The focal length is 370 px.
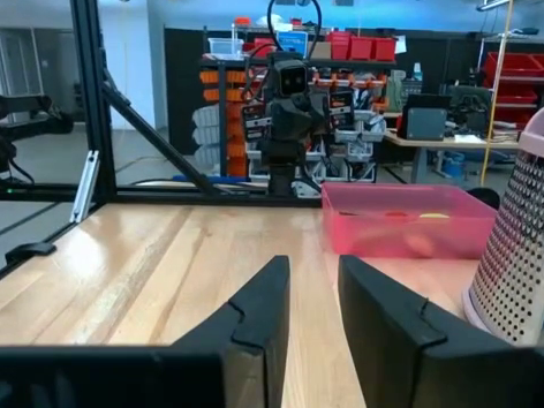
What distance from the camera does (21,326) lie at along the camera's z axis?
37.3cm

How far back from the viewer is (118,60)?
186.12 inches

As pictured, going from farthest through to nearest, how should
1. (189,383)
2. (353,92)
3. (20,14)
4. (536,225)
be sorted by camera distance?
(20,14) → (353,92) → (536,225) → (189,383)

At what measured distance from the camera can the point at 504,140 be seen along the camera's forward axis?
2.191m

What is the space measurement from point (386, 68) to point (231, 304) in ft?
7.809

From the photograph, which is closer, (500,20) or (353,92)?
(353,92)

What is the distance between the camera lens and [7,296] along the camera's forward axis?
42.1 centimetres

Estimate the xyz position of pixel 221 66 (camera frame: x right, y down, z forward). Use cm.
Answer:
(-34.6, -95.2, 257.2)

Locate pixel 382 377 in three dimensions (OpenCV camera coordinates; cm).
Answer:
(2.2, 3.4, 7.3)

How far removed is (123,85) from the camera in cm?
481.3

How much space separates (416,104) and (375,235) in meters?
1.822

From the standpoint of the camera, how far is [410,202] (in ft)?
2.326

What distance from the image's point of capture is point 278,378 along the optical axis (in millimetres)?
74

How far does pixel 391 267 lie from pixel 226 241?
248mm

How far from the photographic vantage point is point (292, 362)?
338 mm

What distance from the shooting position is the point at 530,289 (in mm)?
308

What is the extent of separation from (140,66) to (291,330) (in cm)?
503.2

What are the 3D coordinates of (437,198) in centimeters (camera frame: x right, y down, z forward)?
(31.5, -1.0, 70.3)

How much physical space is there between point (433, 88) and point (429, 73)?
0.588 feet

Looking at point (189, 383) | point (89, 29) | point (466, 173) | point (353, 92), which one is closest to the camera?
point (189, 383)

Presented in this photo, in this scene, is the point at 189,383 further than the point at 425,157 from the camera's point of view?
No

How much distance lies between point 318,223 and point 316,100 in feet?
0.706
